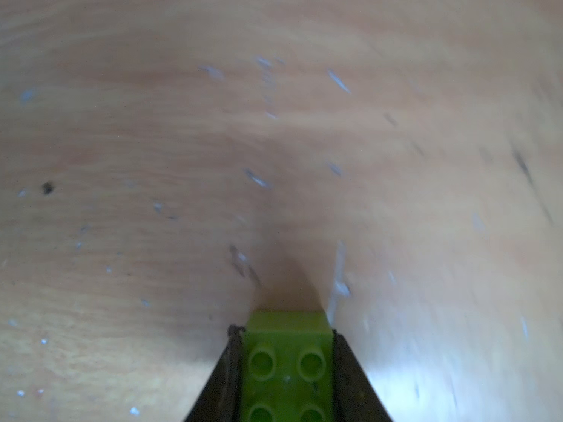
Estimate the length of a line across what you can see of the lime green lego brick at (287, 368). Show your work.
True size ≈ 2.8 cm
Edges: (243, 368), (332, 368)
Apparent size = 332 - 243 = 89 px
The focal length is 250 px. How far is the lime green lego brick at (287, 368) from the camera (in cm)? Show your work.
Distance from the camera = focal length · true size / apparent size = 250 · 2.8 / 89 = 7.9 cm
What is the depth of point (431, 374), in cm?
10.0
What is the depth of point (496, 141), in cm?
9.7
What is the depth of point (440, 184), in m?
0.099
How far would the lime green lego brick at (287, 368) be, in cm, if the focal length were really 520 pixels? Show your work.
Distance from the camera = focal length · true size / apparent size = 520 · 2.8 / 89 = 16.4 cm
